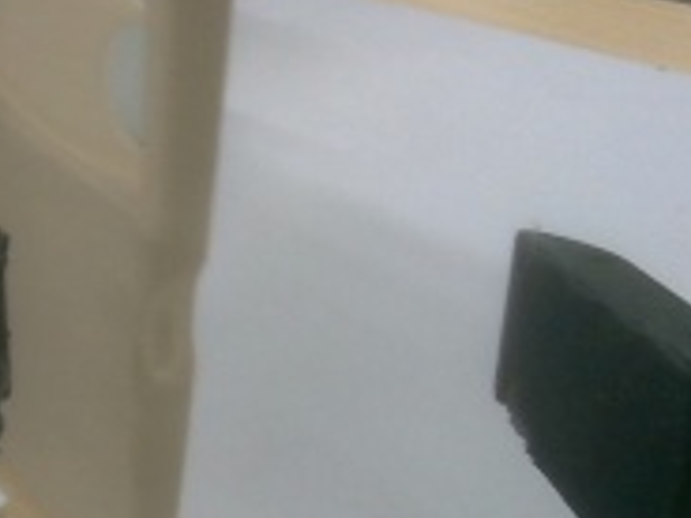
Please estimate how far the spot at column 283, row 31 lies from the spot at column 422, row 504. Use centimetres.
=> 27.9 cm
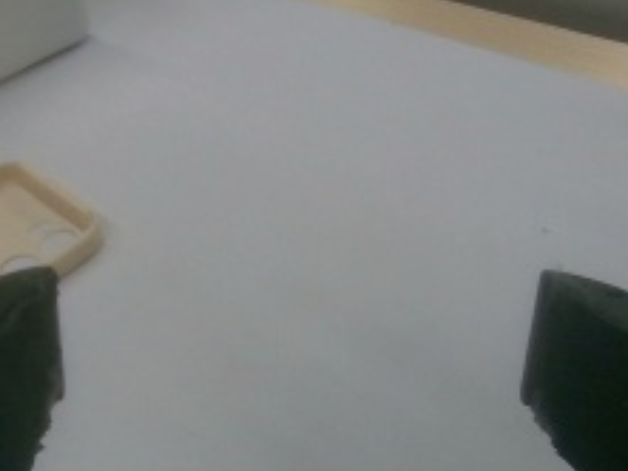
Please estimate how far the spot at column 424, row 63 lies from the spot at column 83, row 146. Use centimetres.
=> 20.2 cm
